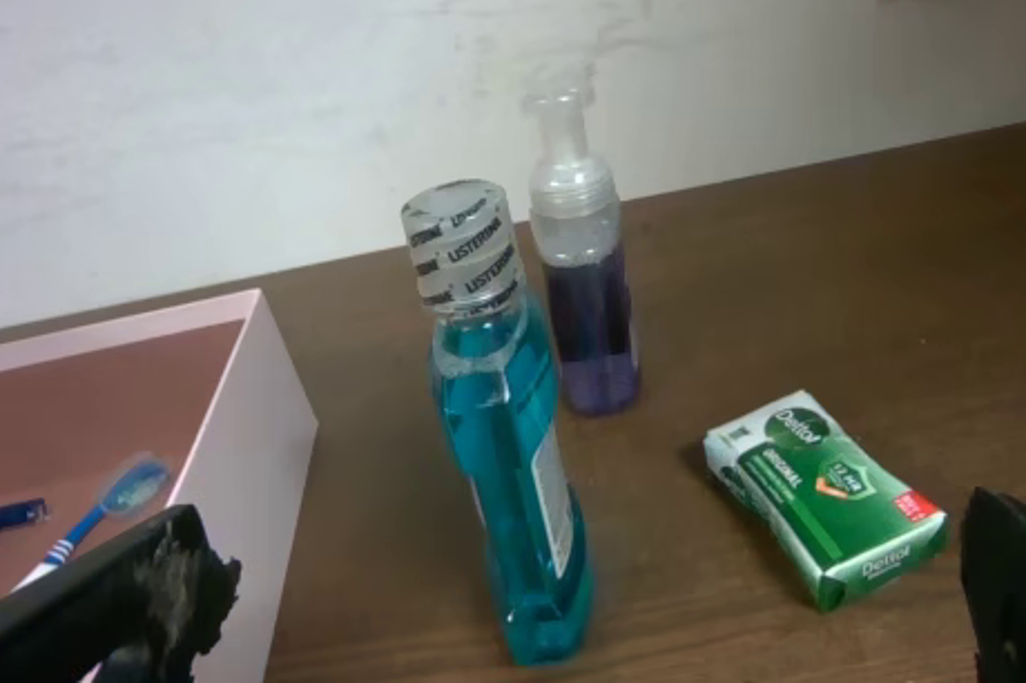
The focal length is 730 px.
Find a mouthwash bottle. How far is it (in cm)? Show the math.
Pixel: (489, 358)
Opposite edges: (447, 432), (555, 412)
Apparent size = √((555 - 447)² + (432 - 412)²) = 110 px
True size ≈ 3.4 cm
Distance from the camera = focal length · true size / apparent size = 730 · 3.4 / 110 = 22.6 cm
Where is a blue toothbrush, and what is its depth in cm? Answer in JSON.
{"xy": [139, 485], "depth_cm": 38.9}
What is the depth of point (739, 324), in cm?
44.1
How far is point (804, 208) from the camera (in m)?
0.564
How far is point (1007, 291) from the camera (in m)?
0.426
